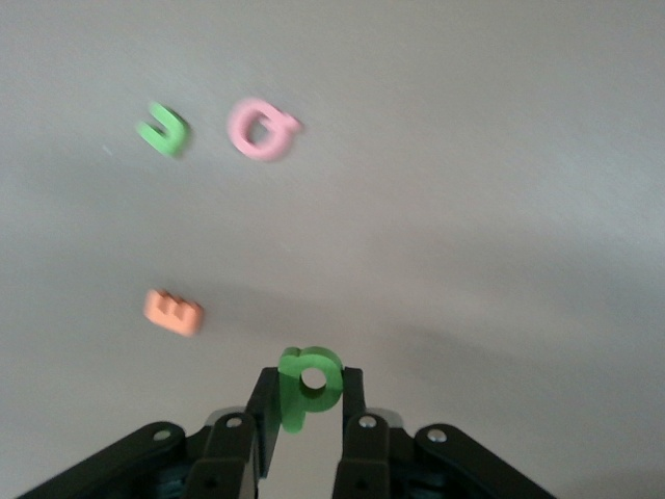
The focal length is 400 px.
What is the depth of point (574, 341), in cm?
23.3
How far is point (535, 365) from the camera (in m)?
0.238
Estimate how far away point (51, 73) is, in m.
0.251
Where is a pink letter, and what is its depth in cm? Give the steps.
Pixel: (281, 125)
Endpoints: (231, 115), (288, 147)
Apparent size = sqrt((288 - 231)^2 + (147 - 115)^2) = 65 px
True size ≈ 3.7 cm
Distance from the camera = focal length * true size / apparent size = 400 * 3.7 / 65 = 22.8 cm
